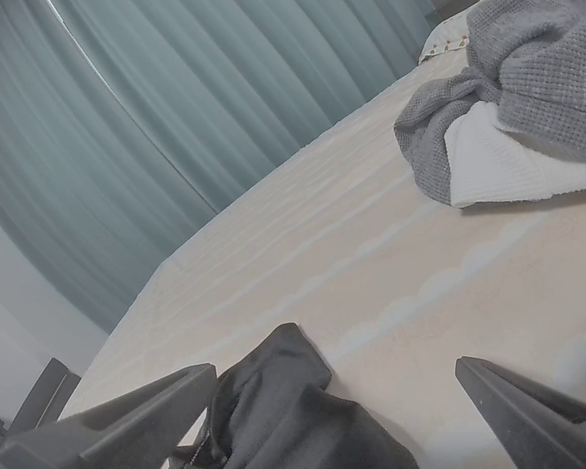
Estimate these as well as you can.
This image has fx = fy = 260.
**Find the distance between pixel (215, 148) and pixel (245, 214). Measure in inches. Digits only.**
30.3

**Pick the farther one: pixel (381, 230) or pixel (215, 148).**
pixel (215, 148)

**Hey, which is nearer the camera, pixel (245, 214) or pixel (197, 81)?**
pixel (245, 214)

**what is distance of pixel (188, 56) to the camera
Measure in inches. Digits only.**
44.7

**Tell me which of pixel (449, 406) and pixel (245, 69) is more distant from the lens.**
pixel (245, 69)

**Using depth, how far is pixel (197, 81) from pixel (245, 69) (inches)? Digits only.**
9.8

